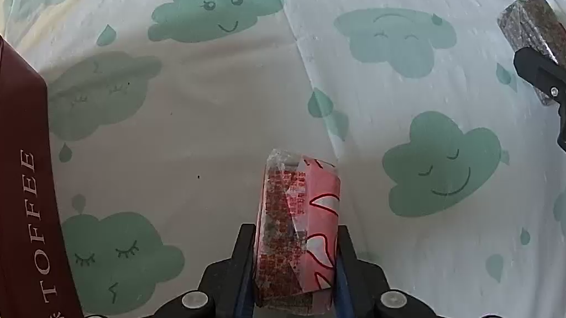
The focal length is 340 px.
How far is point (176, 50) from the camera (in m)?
0.15
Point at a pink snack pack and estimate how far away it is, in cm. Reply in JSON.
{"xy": [294, 248], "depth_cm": 9.6}
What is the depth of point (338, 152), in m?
0.14
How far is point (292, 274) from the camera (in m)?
0.09
